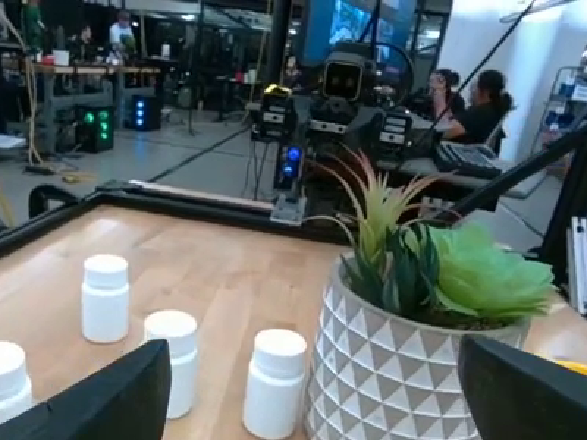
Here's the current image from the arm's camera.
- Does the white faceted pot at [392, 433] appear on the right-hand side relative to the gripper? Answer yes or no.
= yes
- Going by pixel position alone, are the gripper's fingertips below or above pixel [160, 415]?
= above
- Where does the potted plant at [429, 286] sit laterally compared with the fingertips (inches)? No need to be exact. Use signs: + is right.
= 3
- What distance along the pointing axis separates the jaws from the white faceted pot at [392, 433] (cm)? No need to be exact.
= 14
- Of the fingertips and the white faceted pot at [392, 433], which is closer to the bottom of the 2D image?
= the white faceted pot at [392, 433]
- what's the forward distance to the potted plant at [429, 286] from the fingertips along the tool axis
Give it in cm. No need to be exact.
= 15
